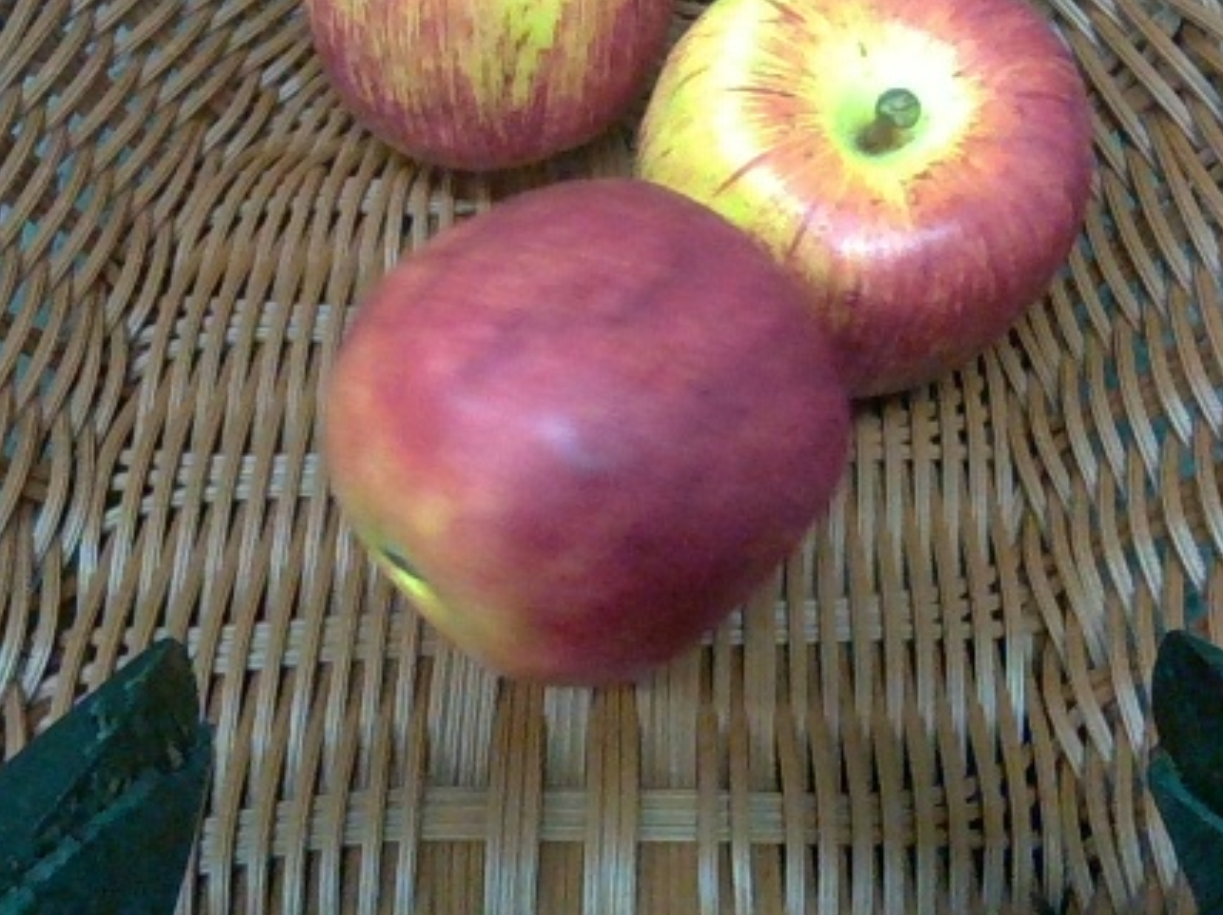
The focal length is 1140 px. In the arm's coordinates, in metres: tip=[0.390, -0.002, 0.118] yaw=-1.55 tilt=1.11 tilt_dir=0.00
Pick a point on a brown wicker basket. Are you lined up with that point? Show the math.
Brown wicker basket: pixel (4, 323)
Going straight down, the gripper lands at: (579, 860)
Offset right in the image ≈ -0.099 m
Offset up in the image ≈ 0.080 m
Image right, in the arm's axes = (cos(yaw), sin(yaw)) = (cos(-1.55), sin(-1.55)) = (0.021, -1.000)
Image up, in the arm's axes = (-sin(yaw), cos(yaw)) = (1.000, 0.021)
Move = offset right × image right + offset up × image up = -0.099 × (0.021, -1.000) + 0.080 × (1.000, 0.021) = (0.078, 0.101) m
Target = tip + move = (0.390, -0.002) + (0.078, 0.101) = (0.468, 0.099) m
Length of the move = √(0.078² + 0.101²) = 0.128 m
Lined up (within 0.02 m)? 0.128 ≥ 0.02, so no
